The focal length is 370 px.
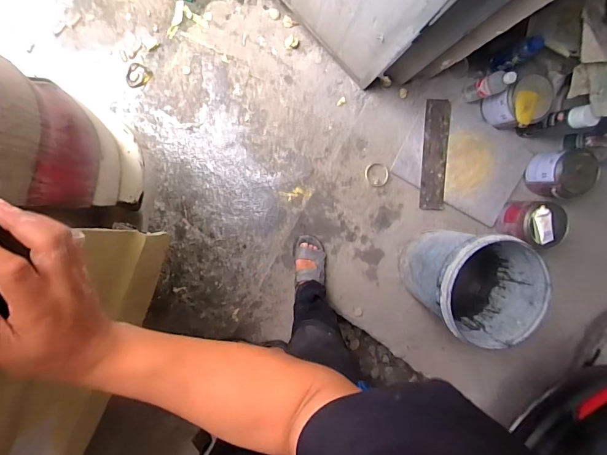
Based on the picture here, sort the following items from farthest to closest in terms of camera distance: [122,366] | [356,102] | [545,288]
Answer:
[356,102] > [545,288] > [122,366]

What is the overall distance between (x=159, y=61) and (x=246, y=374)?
4.320 feet

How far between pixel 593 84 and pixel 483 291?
2.330 ft

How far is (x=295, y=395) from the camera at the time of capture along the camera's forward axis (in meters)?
0.348

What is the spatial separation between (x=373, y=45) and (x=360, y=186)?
47.2 centimetres

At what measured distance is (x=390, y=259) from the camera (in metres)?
1.412

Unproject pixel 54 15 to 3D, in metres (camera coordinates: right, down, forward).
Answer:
(-0.859, -0.732, 1.288)

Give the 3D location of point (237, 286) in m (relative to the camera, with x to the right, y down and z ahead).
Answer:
(-0.231, 0.208, 1.308)

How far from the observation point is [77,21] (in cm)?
130.1

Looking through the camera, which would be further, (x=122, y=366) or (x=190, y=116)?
(x=190, y=116)

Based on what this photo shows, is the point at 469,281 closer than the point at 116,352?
No

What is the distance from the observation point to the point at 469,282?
4.548 feet

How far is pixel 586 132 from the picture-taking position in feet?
4.457

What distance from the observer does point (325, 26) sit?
3.830ft

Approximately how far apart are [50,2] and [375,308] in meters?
1.581

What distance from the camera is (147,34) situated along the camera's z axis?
1338 mm

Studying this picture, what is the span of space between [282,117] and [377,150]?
0.358m

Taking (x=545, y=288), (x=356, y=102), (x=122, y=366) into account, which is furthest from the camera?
(x=356, y=102)

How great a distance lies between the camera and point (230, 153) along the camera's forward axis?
4.287 feet

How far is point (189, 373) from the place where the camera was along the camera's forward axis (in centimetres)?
33.6

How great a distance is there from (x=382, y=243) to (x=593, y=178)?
2.531 ft

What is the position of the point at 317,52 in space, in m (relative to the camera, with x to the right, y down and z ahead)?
(0.051, -0.616, 1.317)

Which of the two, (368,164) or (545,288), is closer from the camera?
(545,288)
